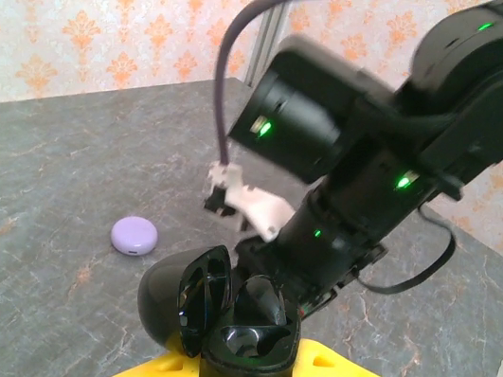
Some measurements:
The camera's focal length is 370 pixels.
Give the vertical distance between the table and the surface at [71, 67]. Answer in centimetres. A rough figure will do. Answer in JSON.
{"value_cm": 4}
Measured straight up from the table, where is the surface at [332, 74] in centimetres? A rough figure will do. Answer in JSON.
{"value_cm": 26}
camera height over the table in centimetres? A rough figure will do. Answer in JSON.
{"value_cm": 31}
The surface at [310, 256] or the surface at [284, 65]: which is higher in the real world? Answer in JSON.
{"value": "surface at [284, 65]"}
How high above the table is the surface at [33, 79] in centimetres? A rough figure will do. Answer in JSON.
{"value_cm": 3}
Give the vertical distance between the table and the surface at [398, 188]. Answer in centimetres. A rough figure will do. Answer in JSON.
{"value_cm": 22}
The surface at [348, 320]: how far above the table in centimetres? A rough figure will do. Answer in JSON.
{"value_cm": 0}
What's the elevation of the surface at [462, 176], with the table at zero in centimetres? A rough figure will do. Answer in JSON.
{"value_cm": 24}
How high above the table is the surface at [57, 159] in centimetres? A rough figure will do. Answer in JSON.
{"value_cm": 0}
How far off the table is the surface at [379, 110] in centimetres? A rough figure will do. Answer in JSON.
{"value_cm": 25}
